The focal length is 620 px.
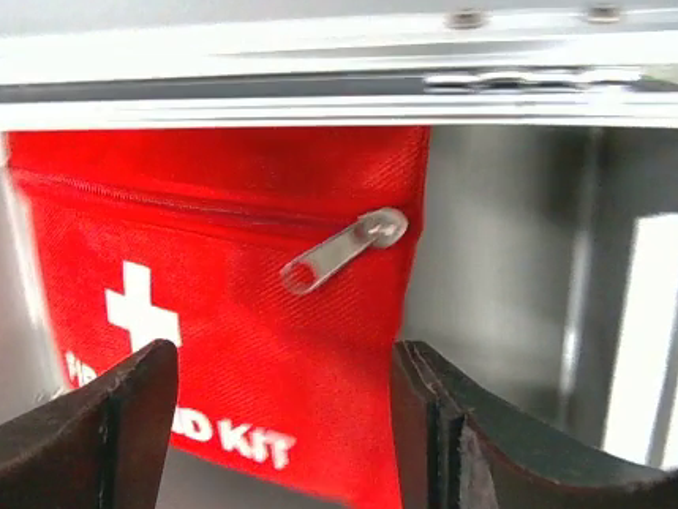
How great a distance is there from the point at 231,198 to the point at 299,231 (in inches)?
0.95

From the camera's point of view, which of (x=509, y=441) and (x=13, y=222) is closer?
(x=509, y=441)

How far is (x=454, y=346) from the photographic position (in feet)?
0.817

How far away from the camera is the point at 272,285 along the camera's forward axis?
0.585 ft

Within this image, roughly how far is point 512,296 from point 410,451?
0.414ft

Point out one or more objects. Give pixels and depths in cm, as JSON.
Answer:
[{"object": "pouch", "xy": [237, 307], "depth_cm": 18.6}]

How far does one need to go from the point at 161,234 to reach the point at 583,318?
15.2cm

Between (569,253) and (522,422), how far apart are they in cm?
14.8

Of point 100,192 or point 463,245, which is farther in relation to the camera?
point 463,245

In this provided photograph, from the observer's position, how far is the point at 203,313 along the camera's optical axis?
0.192m

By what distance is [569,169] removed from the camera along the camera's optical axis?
21.8 cm

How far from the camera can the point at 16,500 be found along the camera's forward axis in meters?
0.062

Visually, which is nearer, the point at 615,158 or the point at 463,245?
the point at 615,158

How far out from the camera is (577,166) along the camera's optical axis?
21.7 cm

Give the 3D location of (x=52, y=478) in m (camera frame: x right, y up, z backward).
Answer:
(-0.034, -0.027, -0.071)

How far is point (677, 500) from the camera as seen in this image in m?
0.043

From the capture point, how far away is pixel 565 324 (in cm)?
23.6

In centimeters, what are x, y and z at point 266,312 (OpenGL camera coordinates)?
(-2.1, -1.7, -18.2)
